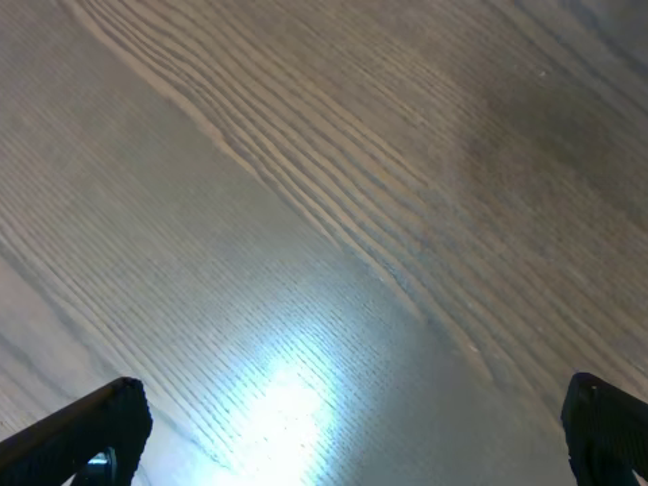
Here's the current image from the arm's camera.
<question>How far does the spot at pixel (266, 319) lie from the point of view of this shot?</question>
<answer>33.3 cm</answer>
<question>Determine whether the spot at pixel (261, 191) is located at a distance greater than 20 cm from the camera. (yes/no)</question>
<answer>Yes</answer>
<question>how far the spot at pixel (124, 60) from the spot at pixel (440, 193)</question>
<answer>27.4 cm</answer>
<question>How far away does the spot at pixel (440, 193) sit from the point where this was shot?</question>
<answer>30.8 cm</answer>
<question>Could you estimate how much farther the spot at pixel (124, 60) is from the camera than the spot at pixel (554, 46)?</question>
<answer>6.7 cm</answer>
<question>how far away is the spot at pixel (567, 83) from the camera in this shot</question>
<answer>29.1 cm</answer>
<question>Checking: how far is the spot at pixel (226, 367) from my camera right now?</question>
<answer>33.9 cm</answer>
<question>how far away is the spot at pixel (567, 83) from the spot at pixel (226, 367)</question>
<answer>32.1 cm</answer>
